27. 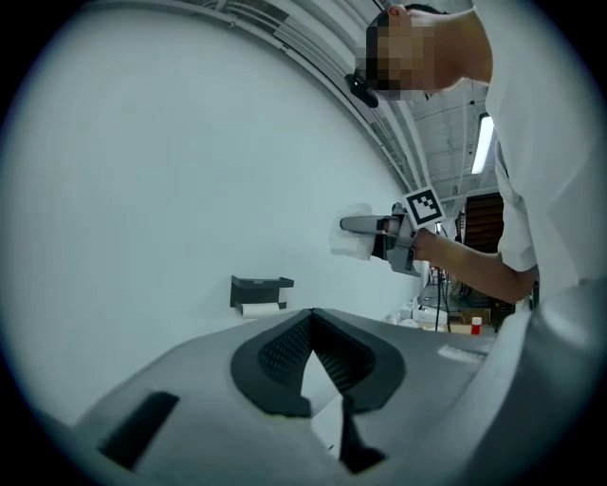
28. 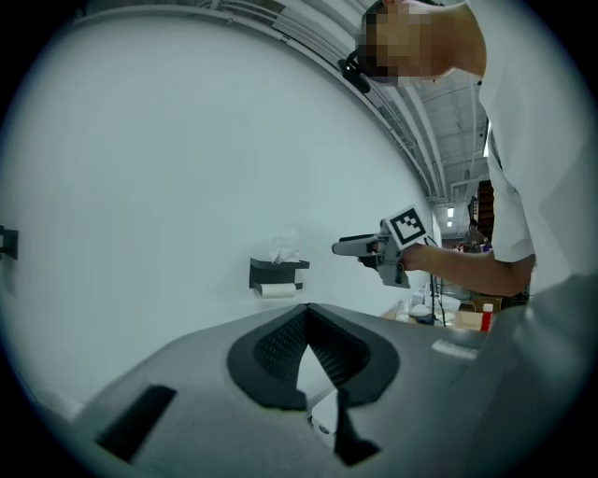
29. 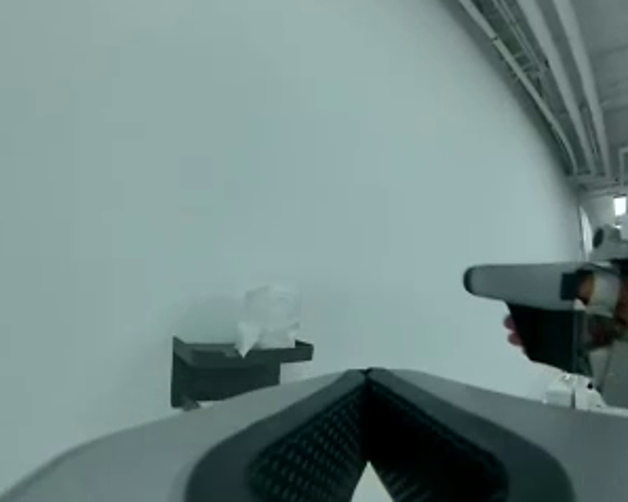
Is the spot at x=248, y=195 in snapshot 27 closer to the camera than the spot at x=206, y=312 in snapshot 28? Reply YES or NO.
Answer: NO
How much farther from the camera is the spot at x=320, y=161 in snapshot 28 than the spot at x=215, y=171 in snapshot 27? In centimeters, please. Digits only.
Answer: 28.1
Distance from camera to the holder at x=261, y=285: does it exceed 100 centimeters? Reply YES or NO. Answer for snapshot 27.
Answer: NO
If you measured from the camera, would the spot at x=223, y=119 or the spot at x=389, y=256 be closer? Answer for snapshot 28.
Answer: spot at x=389, y=256
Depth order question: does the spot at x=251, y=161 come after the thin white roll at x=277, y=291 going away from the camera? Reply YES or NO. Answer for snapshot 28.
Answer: YES
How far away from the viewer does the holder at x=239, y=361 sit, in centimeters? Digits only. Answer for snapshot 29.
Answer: 41.1
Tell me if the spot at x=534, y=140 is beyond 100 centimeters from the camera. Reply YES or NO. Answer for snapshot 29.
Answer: YES
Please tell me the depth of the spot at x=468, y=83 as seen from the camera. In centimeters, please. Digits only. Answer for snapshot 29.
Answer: 134.1
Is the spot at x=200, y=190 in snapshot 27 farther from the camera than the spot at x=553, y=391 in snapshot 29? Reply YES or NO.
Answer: NO
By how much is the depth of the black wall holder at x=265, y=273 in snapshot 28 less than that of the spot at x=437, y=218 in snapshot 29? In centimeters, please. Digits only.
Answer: 50.7
